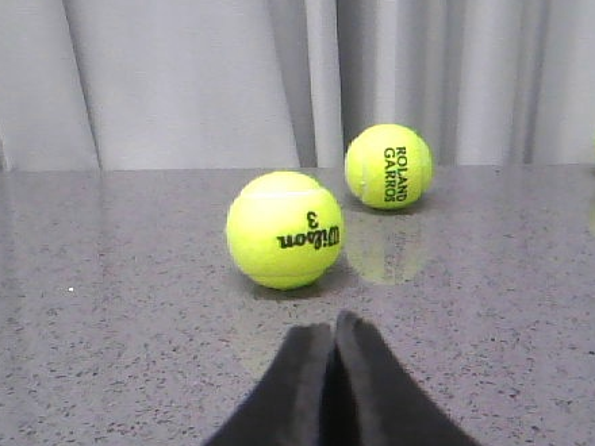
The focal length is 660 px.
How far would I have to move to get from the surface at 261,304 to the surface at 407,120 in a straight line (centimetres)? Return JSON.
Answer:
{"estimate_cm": 33.9}
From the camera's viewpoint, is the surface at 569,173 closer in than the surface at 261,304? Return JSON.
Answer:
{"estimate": false}
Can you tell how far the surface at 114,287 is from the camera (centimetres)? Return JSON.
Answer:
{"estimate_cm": 40.7}
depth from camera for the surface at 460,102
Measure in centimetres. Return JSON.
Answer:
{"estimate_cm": 65.1}
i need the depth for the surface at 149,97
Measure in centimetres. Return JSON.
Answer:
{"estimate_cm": 64.7}
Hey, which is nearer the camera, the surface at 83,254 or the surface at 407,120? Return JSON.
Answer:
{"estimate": "surface at 83,254"}
